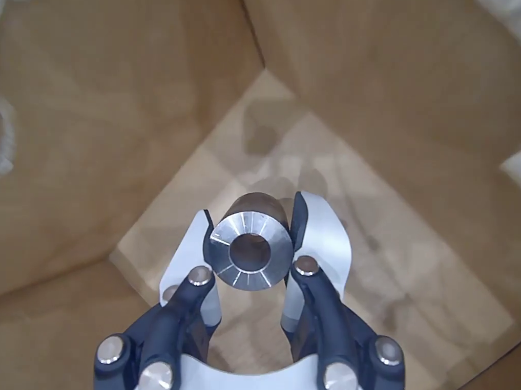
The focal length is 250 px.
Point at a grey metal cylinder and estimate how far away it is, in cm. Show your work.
Position in the image: (250, 252)
Endpoints: (209, 251), (289, 234)
Apparent size = √((289 − 209)² + (251 − 234)²) = 82 px
Actual size ≈ 3.3 cm
Depth = focal length × actual size / apparent size = 250 × 3.3 / 82 = 10.1 cm
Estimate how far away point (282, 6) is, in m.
0.10
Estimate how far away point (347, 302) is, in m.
0.19
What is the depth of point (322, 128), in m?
0.19
